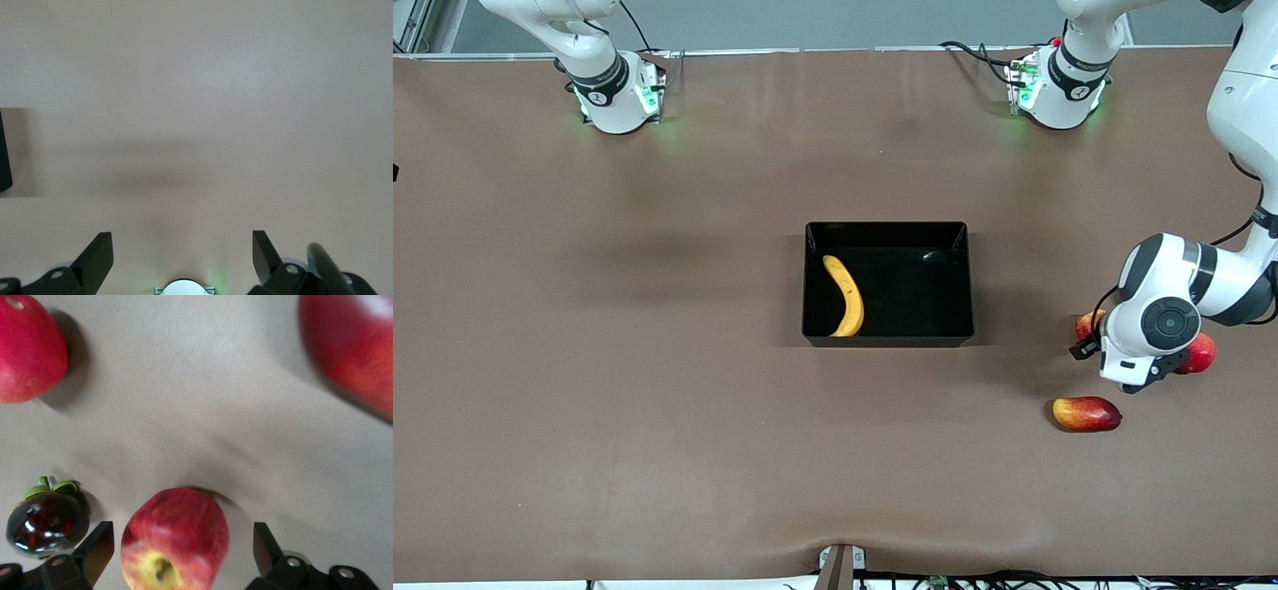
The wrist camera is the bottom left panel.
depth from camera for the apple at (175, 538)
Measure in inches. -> 5.2 in
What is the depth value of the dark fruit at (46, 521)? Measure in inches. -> 7.4 in
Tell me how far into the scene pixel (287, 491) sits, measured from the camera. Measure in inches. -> 6.6 in
